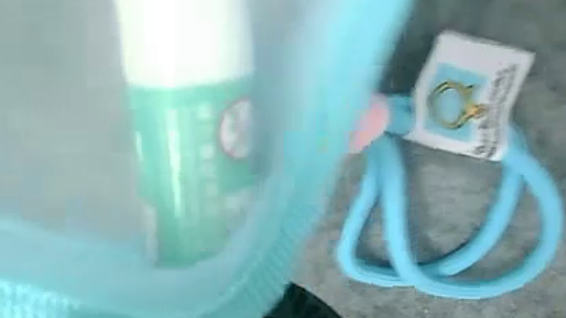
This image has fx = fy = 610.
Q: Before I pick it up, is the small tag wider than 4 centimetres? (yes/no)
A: no
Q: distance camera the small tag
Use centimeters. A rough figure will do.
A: Somewhere near 17 centimetres.
